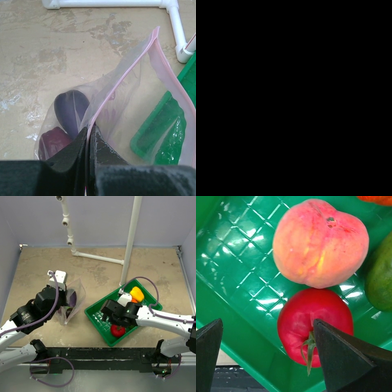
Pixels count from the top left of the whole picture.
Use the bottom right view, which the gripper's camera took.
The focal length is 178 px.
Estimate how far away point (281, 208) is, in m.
0.194
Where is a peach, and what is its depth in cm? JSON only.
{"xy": [320, 240], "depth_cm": 12.8}
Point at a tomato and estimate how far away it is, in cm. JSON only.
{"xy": [315, 305], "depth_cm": 16.2}
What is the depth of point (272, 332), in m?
0.251
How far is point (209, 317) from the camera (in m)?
0.214
